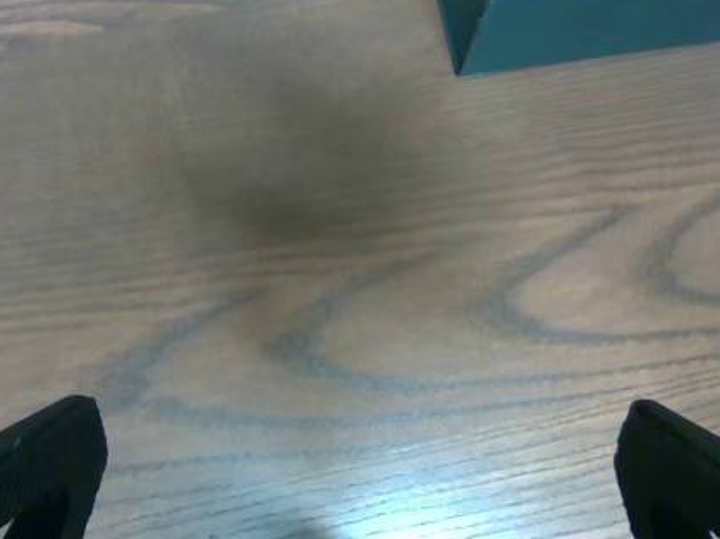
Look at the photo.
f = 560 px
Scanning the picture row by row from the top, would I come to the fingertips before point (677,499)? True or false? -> True.
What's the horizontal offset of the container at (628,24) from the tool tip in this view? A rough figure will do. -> Right by 155 millimetres.
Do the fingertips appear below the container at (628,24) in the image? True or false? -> True.
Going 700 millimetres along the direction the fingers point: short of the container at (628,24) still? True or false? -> False.
